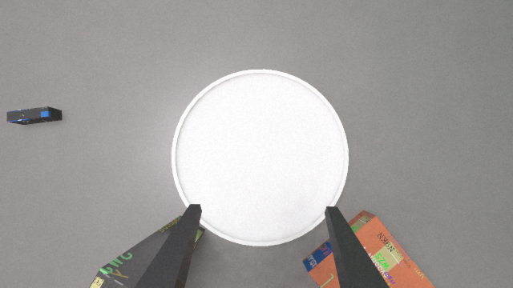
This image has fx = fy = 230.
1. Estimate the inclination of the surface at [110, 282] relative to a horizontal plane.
1°
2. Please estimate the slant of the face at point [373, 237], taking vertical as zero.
90°
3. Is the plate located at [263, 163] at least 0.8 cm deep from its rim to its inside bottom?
Yes
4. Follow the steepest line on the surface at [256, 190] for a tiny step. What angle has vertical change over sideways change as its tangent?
0°
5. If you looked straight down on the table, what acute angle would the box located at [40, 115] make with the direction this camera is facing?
80°
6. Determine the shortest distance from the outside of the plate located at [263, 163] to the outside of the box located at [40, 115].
16.6 cm
